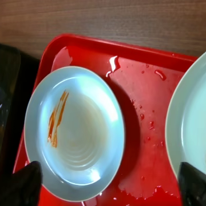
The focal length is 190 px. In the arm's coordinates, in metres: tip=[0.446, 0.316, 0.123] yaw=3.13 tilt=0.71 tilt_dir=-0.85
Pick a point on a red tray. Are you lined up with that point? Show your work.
Red tray: at (152, 109)
Where the gripper would land, going straight down: (167, 141)
Gap right in the picture ~ -0.017 m
Gap up in the picture ~ 0.036 m
Picture right, in the arm's axes = (cos(yaw), sin(yaw)) = (cos(3.13), sin(3.13)) = (-1.000, 0.012)
Picture up, in the arm's axes = (-sin(yaw), cos(yaw)) = (-0.012, -1.000)
Move = gap right * picture right + gap up * picture up = -0.017 * (-1.000, 0.012) + 0.036 * (-0.012, -1.000) = (0.017, -0.036) m
Goal = tip + move = (0.446, 0.316) + (0.017, -0.036) = (0.463, 0.280) m
Distance to move = sqrt(0.017**2 + (-0.036)**2) = 0.040 m
Lined up (within 0.02 m)? 0.040 >= 0.02, so no
